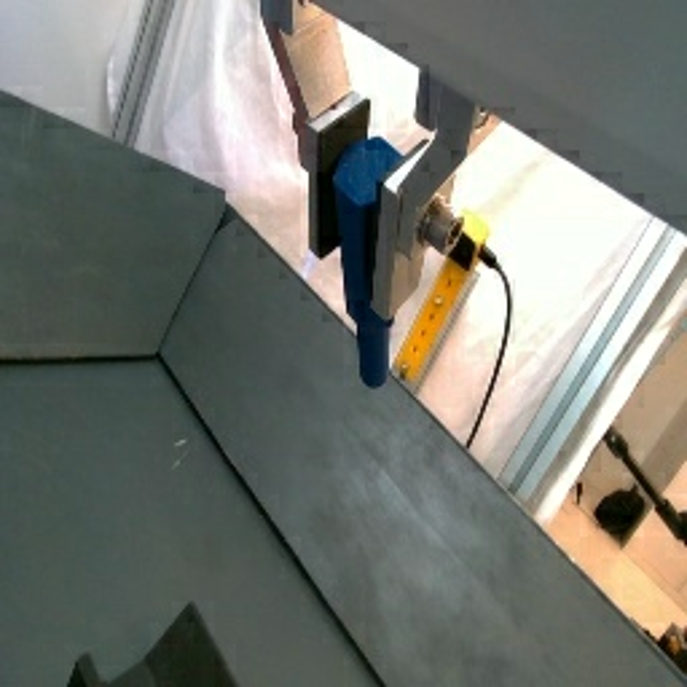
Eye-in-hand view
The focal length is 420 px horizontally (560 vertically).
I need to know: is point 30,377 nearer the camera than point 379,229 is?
no

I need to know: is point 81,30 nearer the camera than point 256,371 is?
no

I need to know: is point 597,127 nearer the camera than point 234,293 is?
yes

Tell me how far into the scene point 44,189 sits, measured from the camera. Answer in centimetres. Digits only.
44.0

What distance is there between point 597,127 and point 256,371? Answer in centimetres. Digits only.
49.9

